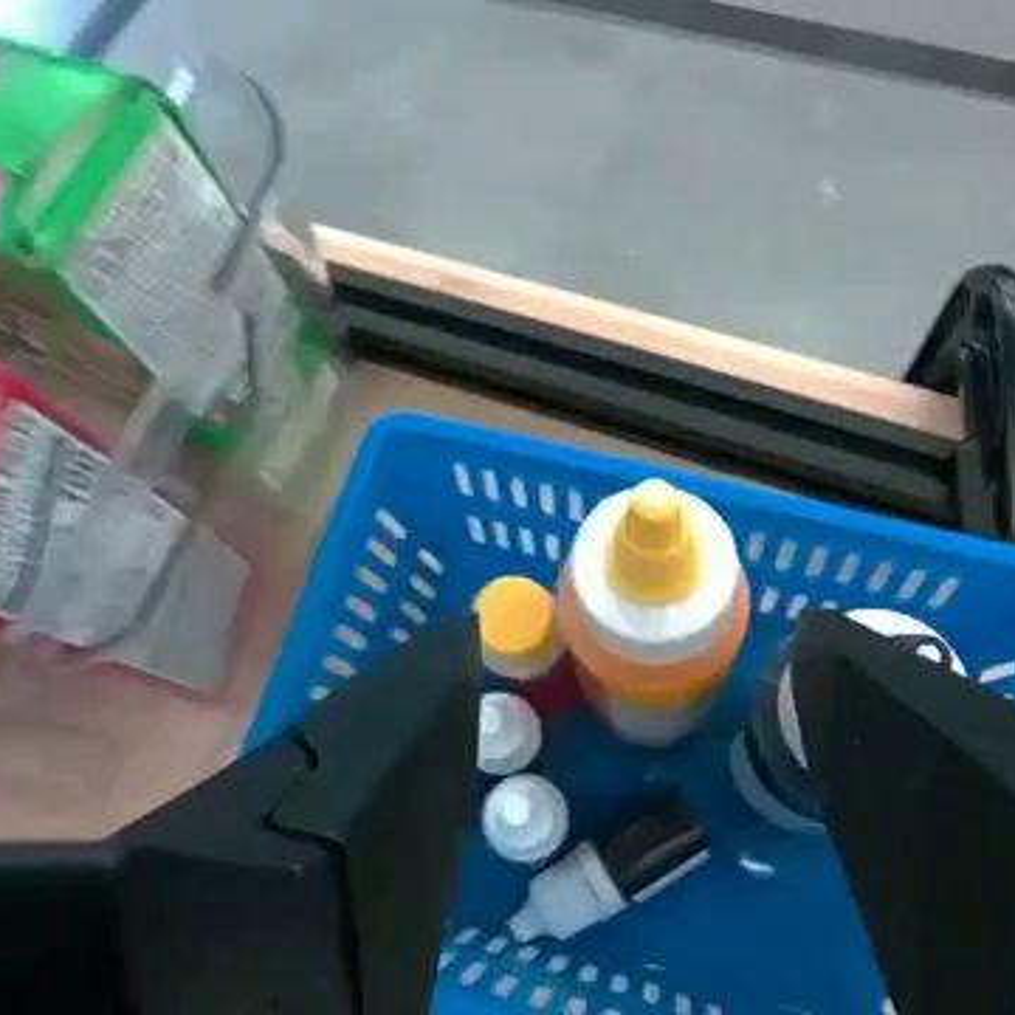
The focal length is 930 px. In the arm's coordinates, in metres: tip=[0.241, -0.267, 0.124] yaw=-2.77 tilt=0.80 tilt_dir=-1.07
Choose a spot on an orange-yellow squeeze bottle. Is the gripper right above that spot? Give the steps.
Orange-yellow squeeze bottle: pixel (652, 604)
Spot straight below the gripper: (682, 795)
Error right in the picture ≈ -0.002 m
Error up in the picture ≈ 0.020 m
Picture right, in the arm's axes = (cos(yaw), sin(yaw)) = (cos(-2.77), sin(-2.77)) = (-0.932, -0.363)
Picture up, in the arm's axes = (-sin(yaw), cos(yaw)) = (0.363, -0.932)
Move = error right · picture right + error up · picture up = -0.002 · (-0.932, -0.363) + 0.020 · (0.363, -0.932) = (0.009, -0.018) m
Goal = tip + move = (0.241, -0.267) + (0.009, -0.018) = (0.250, -0.285) m
Distance to move = √(0.009² + (-0.018)²) = 0.02012 m
Lined up (within 0.02 m)? 0.02012 ≥ 0.02, so no
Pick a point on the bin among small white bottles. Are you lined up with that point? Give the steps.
Bin among small white bottles: pixel (511, 776)
Spot straight below the gripper: (682, 795)
Error right in the picture ≈ -0.040 m
Error up in the picture ≈ 0.004 m
Picture right, in the arm's axes = (cos(yaw), sin(yaw)) = (cos(-2.77), sin(-2.77)) = (-0.932, -0.363)
Picture up, in the arm's axes = (-sin(yaw), cos(yaw)) = (0.363, -0.932)
Move = error right · picture right + error up · picture up = -0.040 · (-0.932, -0.363) + 0.004 · (0.363, -0.932) = (0.039, 0.011) m
Goal = tip + move = (0.241, -0.267) + (0.039, 0.011) = (0.280, -0.256) m
Distance to move = √(0.039² + 0.011²) = 0.041 m
Lined up (within 0.02 m)? 0.041 ≥ 0.02, so no
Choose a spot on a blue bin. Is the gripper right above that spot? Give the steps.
Blue bin: pixel (382, 508)
Spot straight below the gripper: (682, 795)
Error right in the picture ≈ -0.066 m
Error up in the picture ≈ 0.060 m
Picture right, in the arm's axes = (cos(yaw), sin(yaw)) = (cos(-2.77), sin(-2.77)) = (-0.932, -0.363)
Picture up, in the arm's axes = (-sin(yaw), cos(yaw)) = (0.363, -0.932)
Move = error right · picture right + error up · picture up = -0.066 · (-0.932, -0.363) + 0.060 · (0.363, -0.932) = (0.083, -0.032) m
Goal = tip + move = (0.241, -0.267) + (0.083, -0.032) = (0.324, -0.299) m
Distance to move = √(0.083² + (-0.032)²) = 0.089 m
Lined up (within 0.02 m)? 0.089 ≥ 0.02, so no
